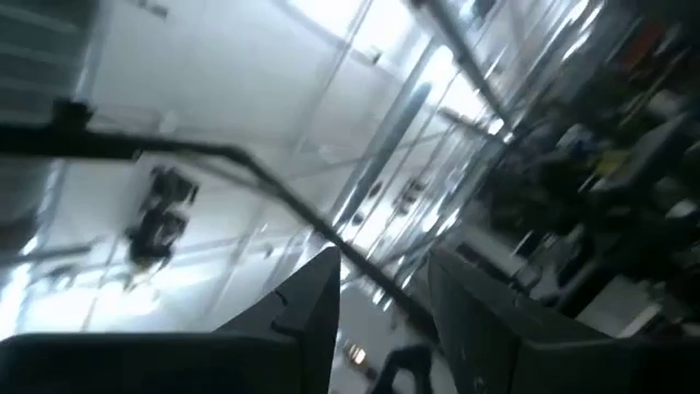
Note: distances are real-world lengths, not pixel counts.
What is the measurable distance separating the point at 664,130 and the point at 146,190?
2547 mm

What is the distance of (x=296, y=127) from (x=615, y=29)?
3468mm

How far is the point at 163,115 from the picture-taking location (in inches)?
79.30

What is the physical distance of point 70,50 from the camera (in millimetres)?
1534

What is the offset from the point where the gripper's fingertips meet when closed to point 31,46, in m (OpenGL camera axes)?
(-1.326, 0.649, -1.336)

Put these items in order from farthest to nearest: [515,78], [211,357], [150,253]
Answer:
[515,78] → [150,253] → [211,357]

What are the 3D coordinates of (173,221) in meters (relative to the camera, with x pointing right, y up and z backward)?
(-1.259, -0.152, -2.497)

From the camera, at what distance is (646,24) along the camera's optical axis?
11.306 ft

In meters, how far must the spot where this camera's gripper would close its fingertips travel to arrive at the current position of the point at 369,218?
3.967

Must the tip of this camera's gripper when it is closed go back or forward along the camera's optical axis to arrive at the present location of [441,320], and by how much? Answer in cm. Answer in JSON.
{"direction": "back", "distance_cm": 1.7}

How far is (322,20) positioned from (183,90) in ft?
3.306

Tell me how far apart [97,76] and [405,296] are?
71.70 inches

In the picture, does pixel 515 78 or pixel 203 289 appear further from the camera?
pixel 515 78

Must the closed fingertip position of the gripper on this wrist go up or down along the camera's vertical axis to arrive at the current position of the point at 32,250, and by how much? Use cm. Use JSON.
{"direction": "down", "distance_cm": 26.4}

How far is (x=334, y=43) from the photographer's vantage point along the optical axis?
2.524 meters

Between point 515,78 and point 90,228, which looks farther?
point 515,78

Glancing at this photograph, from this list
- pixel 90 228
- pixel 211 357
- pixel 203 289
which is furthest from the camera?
pixel 203 289

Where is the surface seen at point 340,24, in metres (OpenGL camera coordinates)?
(-0.074, 1.223, -2.463)

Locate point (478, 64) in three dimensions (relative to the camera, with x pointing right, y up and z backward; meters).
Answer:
(1.199, 1.282, -3.329)

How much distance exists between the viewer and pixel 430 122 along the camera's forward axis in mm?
3819

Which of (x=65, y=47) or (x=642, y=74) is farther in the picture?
(x=642, y=74)

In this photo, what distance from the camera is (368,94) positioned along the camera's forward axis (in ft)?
10.108

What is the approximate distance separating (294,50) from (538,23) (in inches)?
112.83

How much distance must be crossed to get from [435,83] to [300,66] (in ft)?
5.300

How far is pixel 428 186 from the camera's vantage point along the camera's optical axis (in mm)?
4418

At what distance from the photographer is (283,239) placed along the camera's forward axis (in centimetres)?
344.0

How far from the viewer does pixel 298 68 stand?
2.444 m
